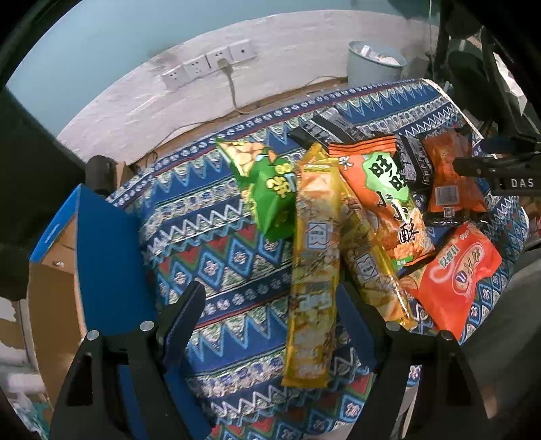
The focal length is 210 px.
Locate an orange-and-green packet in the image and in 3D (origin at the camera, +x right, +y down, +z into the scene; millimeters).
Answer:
(385,200), at (113, -27, 178)

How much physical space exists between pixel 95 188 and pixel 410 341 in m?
0.88

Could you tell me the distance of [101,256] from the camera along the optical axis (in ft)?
0.52

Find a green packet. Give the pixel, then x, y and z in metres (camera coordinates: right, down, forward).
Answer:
(274, 193), at (0.005, -0.032, 0.187)

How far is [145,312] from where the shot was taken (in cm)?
19.0

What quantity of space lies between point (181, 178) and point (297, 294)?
8.13 inches

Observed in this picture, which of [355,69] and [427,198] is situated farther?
[355,69]

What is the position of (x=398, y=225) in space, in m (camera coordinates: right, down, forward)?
(0.125, -0.003, 0.174)

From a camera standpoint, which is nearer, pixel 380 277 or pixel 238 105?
pixel 380 277

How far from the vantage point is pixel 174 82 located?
0.56 meters

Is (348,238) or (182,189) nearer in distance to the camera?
(348,238)

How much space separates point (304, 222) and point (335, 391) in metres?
0.17

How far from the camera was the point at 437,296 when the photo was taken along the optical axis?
147 mm

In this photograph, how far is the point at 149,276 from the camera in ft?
0.74

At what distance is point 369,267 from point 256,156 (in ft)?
0.51

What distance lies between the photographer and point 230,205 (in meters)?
0.24

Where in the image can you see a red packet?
(463, 274)

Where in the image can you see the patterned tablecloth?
(216,244)

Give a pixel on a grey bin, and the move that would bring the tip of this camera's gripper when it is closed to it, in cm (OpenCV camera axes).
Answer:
[375,64], offset (37.5, -60.8, 35.6)

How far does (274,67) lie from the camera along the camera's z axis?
0.65 meters

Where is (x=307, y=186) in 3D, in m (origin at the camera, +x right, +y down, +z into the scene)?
(0.035, -0.037, 0.183)

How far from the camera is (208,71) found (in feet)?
1.89

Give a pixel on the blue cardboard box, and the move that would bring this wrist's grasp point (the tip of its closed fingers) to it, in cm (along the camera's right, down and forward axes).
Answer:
(101,257), offset (-17.1, -0.5, 3.0)
